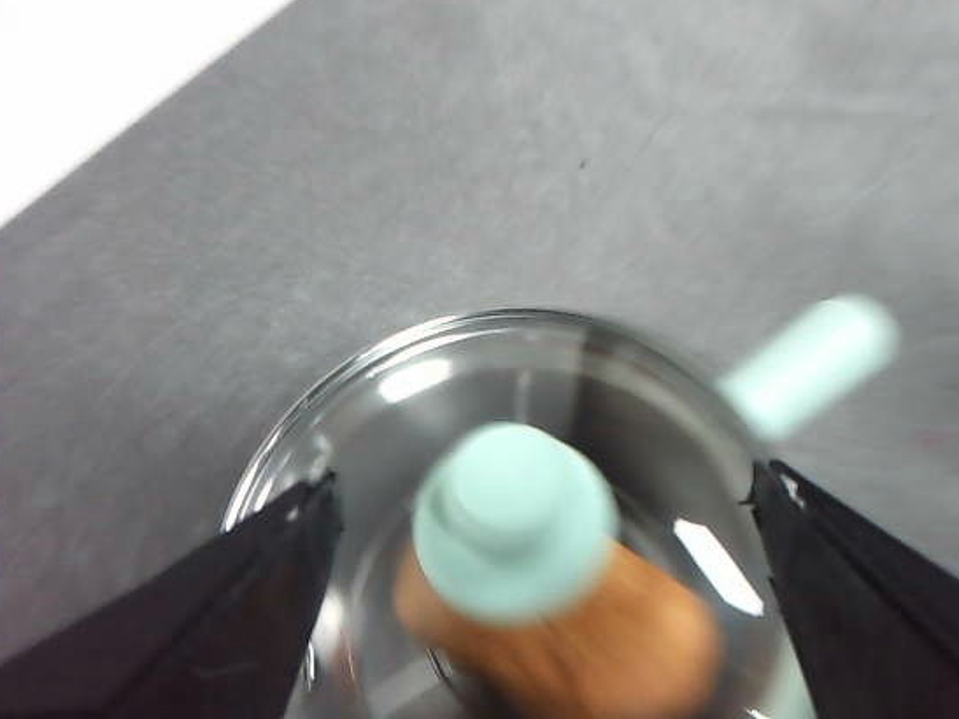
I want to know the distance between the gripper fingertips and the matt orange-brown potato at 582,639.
104 millimeters

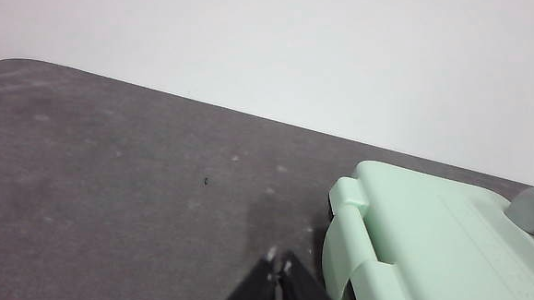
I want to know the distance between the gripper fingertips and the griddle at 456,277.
190 millimeters

